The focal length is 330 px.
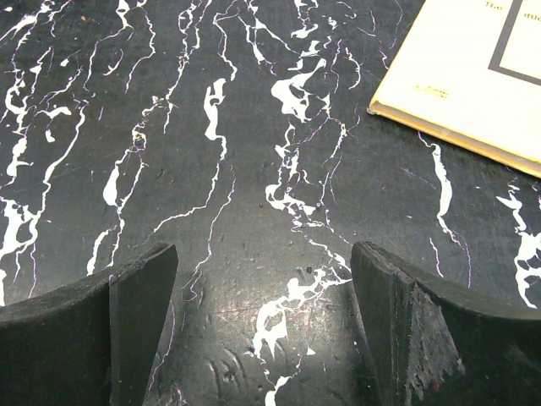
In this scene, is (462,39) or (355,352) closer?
(355,352)

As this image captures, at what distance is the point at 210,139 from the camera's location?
21.3cm

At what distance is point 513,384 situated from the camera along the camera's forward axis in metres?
0.06

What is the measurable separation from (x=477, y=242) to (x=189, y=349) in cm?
16.1

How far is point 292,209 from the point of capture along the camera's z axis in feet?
0.63

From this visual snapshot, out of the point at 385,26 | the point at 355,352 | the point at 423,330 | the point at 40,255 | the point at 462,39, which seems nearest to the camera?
the point at 423,330

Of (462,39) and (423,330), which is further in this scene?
(462,39)

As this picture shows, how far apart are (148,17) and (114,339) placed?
0.26 metres

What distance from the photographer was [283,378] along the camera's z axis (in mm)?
155

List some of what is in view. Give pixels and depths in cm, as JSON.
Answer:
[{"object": "yellow card", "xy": [473, 68], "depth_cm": 21.1}]

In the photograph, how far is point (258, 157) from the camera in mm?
206

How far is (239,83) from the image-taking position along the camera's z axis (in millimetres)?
232

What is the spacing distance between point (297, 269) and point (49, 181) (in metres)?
0.16

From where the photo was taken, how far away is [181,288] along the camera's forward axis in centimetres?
17.5

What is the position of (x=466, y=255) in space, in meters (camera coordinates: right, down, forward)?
(0.104, 0.026, 0.176)

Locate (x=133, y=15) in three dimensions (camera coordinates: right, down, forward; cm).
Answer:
(-11.1, -15.4, 26.6)

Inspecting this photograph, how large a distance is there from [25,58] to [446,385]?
325mm

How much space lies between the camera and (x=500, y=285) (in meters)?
0.17
